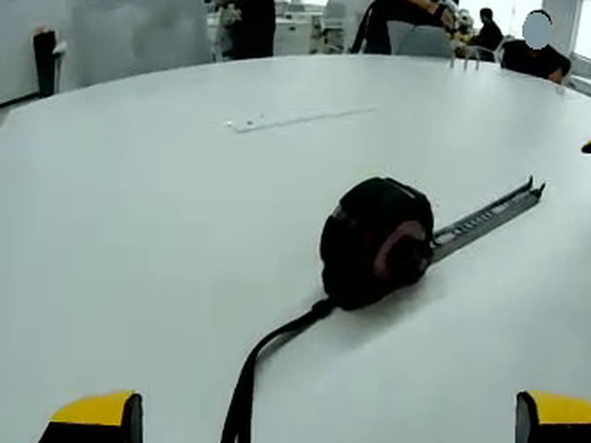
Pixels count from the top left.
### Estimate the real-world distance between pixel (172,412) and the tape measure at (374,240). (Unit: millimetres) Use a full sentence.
From pixel (172,412) to the tape measure at (374,240) it is 164 mm.

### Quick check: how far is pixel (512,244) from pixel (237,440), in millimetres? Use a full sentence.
The estimated distance from pixel (237,440) to pixel (512,244) is 314 mm.

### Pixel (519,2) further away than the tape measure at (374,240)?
Yes

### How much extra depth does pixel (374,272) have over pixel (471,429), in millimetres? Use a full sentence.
Pixel (374,272) sits deeper in the scene than pixel (471,429), by 66 mm.

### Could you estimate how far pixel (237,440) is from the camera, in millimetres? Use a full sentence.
Looking through the camera, pixel (237,440) is about 177 mm away.

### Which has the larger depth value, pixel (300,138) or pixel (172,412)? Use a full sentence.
Of pixel (300,138) and pixel (172,412), the one sitting further away is pixel (300,138).

